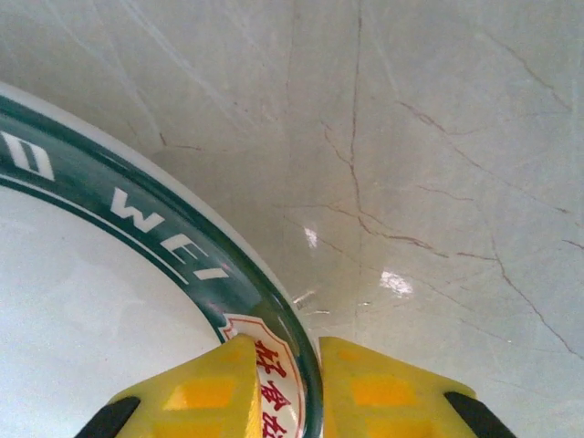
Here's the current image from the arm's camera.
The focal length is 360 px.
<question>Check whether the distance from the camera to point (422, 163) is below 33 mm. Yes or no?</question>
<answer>no</answer>
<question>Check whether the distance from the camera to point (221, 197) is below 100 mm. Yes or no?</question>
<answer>yes</answer>
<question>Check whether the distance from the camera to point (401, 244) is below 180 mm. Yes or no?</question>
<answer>yes</answer>
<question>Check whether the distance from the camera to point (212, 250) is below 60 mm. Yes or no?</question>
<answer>no</answer>
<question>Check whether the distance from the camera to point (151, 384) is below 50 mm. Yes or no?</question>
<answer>no</answer>
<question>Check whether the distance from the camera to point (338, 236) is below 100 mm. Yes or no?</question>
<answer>yes</answer>
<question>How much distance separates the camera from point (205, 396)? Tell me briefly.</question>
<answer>72 mm from the camera.</answer>
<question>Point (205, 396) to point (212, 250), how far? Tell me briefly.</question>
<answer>approx 30 mm</answer>
